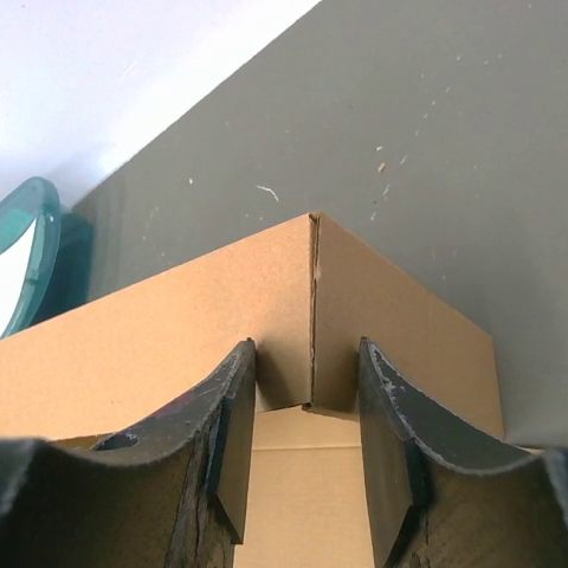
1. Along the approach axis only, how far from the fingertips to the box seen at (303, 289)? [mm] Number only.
8
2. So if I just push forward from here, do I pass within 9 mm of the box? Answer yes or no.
No.
